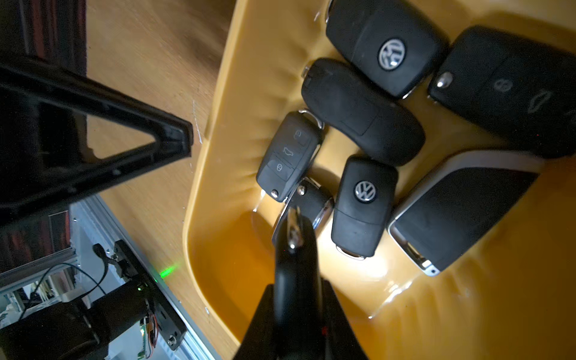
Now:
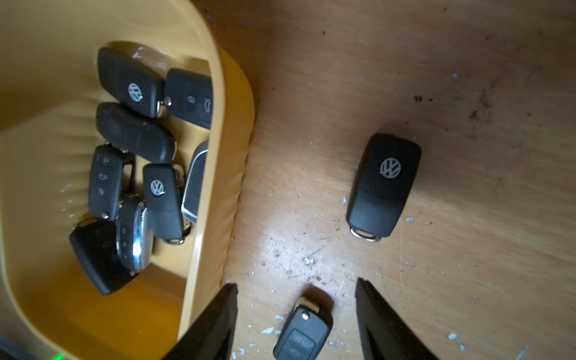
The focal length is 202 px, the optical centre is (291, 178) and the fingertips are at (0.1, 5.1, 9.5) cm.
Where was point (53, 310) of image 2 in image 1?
[213, 274]
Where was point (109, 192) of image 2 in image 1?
[290, 171]
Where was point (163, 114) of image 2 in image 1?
[414, 95]
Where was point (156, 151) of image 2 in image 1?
[389, 146]
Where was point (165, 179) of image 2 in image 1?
[381, 185]
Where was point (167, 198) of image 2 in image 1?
[372, 207]
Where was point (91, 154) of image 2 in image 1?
[279, 120]
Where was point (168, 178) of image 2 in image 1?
[386, 185]
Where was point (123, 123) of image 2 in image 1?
[354, 95]
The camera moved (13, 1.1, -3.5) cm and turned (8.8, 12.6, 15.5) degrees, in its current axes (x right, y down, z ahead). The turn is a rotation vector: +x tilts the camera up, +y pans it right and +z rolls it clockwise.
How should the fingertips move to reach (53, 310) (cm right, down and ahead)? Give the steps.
Same point in image 1: (213, 274)
Lens distortion: small
Without the rotation = (213, 274) rotated by (-8.8, -12.6, -15.5) degrees = (186, 358)
Parallax in x = 186 − 53 = 133 px
Pixels from centre = 186 − 291 = -105 px
Depth = (focal length × move right − pixels from centre × move ahead) / parallax = (202 × 13 − (-105) × (-3.5)) / 133 = (2626 − 367.5) / 133 = 2258.5 / 133 = 17.0 cm
Right of the camera ≈ -20.1 cm
Down from the camera ≈ 10.4 cm
From the fingertips = (right, down, depth) − fingertips = (-20.1, 10.4, 17.0) − (0.1, 5.1, 9.5) = (-20.2, 5.3, 7.5) cm
Between the fingers? no
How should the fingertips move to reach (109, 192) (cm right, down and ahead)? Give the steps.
Same point in image 1: (290, 171)
Lens distortion: small
Without the rotation = (290, 171) rotated by (-8.8, -12.6, -15.5) degrees = (247, 209)
Parallax in x = 247 − 109 = 138 px
Pixels from centre = 247 − 291 = -44 px
Depth = (focal length × move right − pixels from centre × move ahead) / parallax = (202 × 13 − (-44) × (-3.5)) / 138 = (2626 − 154) / 138 = 2472 / 138 = 17.9 cm
Right of the camera = (x − centre x) × depth / focal length = (109 − 291) × 17.9 / 202 = -16.1 cm
Down from the camera = (y − centre y) × depth / focal length = (192 − 178) × 17.9 / 202 = 1.2 cm
From the fingertips = (right, down, depth) − fingertips = (-16.1, 1.2, 17.9) − (0.1, 5.1, 9.5) = (-16.2, -3.9, 8.4) cm
Between the fingers? no
